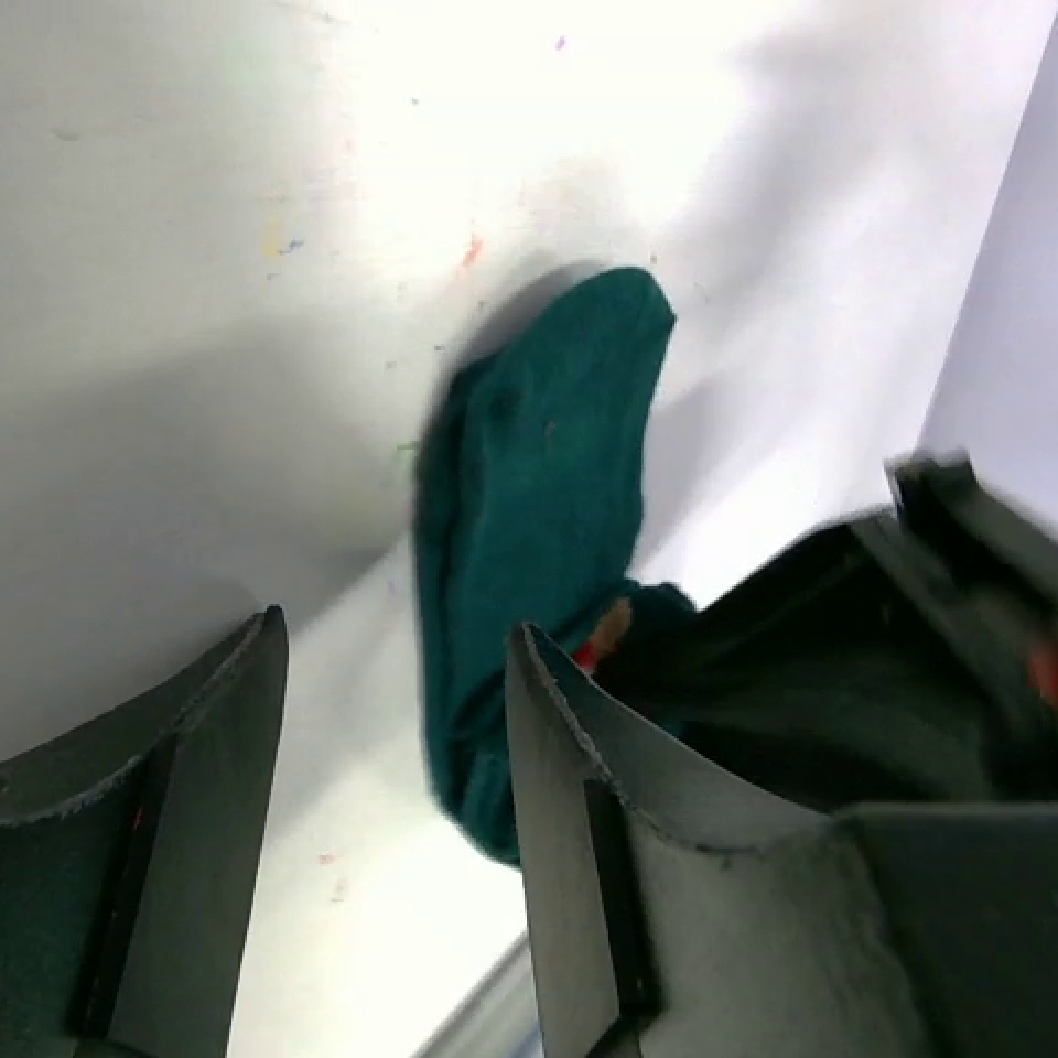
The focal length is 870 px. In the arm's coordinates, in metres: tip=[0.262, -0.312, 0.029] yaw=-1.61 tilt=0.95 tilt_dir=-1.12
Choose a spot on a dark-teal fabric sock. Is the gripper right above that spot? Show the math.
Dark-teal fabric sock: at (527, 519)
Going straight down, the gripper lands at: (317, 599)
Gap right in the picture ≈ 0.055 m
Gap up in the picture ≈ -0.002 m
Picture right, in the arm's axes = (cos(yaw), sin(yaw)) = (cos(-1.61), sin(-1.61)) = (-0.039, -0.999)
Picture up, in the arm's axes = (-sin(yaw), cos(yaw)) = (0.999, -0.039)
Move = gap right × picture right + gap up × picture up = 0.055 × (-0.039, -0.999) + (-0.002) × (0.999, -0.039) = (-0.004, -0.055) m
New position = tip + move = (0.262, -0.312) + (-0.004, -0.055) = (0.258, -0.367) m
Length of the move = √((-0.004)² + (-0.055)²) = 0.055 m
Lined up (within 0.02 m)? 0.055 ≥ 0.02, so no
